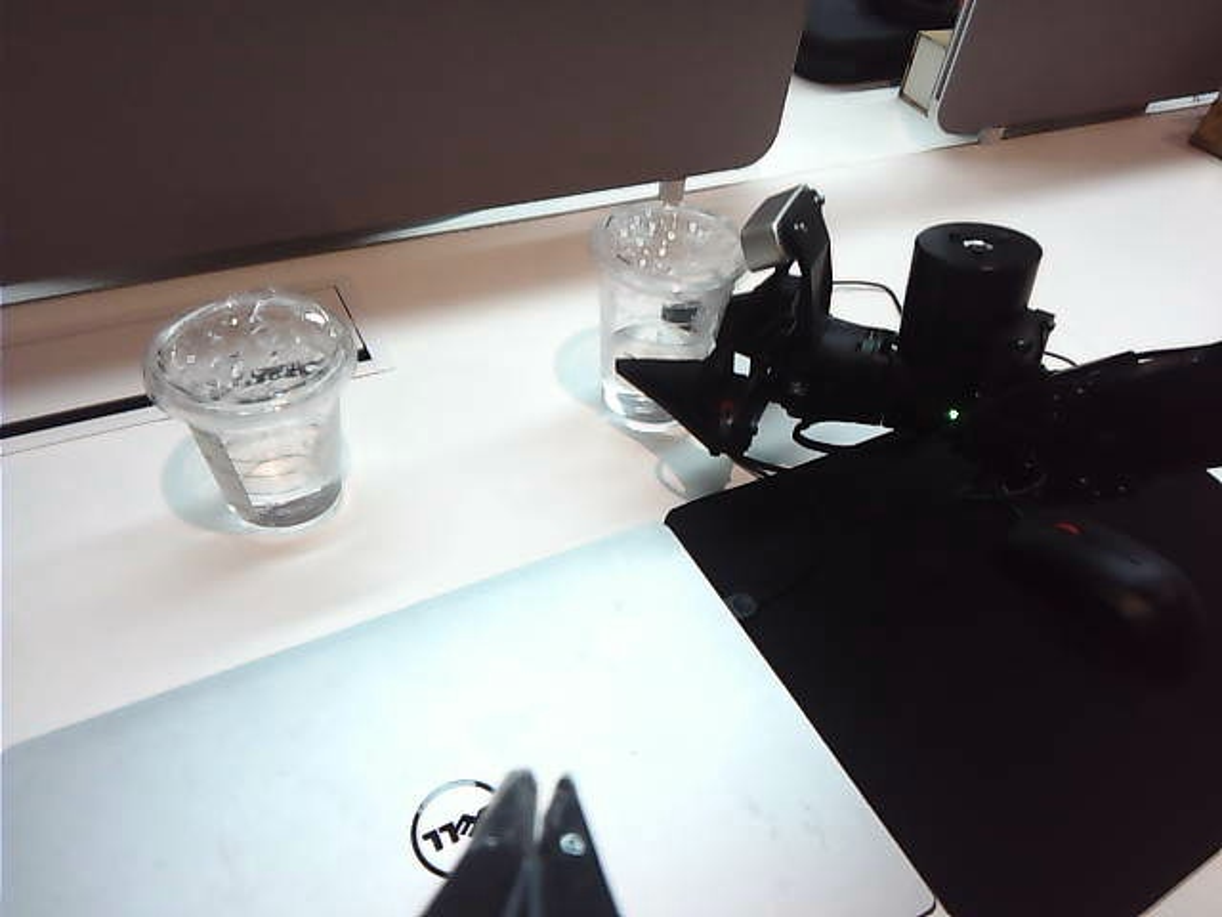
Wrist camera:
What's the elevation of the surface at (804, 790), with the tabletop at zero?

~1.8cm

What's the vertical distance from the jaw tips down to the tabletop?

~29.0cm

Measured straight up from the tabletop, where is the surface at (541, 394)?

~0.0cm

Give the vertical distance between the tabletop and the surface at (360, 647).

~1.9cm

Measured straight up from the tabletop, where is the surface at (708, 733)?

~1.8cm

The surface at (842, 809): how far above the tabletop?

~1.8cm

